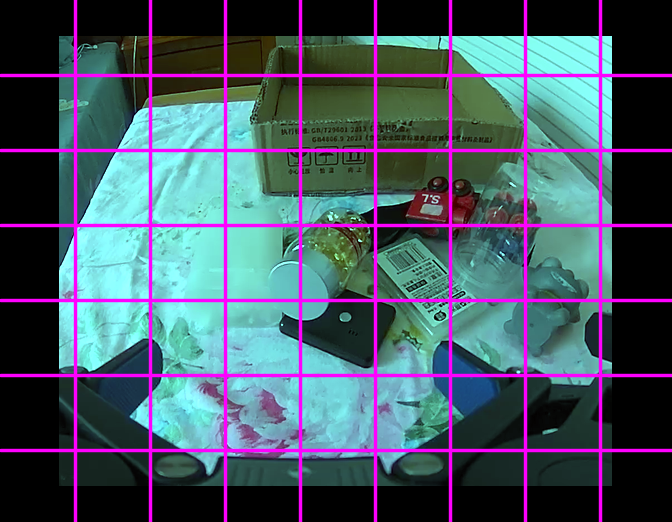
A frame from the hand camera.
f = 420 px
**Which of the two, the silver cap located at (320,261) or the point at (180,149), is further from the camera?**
the point at (180,149)

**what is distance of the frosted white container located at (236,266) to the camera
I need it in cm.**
26.7 cm

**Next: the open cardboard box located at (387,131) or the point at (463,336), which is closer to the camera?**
the point at (463,336)

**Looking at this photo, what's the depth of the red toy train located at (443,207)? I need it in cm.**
32.3 cm

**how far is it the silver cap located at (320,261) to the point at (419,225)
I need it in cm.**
12.5 cm

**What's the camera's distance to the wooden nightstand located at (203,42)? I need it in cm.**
105.9 cm

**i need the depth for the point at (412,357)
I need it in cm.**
26.9 cm

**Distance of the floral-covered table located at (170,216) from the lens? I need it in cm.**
35.6 cm

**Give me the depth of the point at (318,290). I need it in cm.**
23.6 cm

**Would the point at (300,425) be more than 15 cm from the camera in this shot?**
yes

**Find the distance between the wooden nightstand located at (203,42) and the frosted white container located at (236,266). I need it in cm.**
106.8 cm

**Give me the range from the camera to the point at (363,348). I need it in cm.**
26.3 cm

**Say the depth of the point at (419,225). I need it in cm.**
33.5 cm

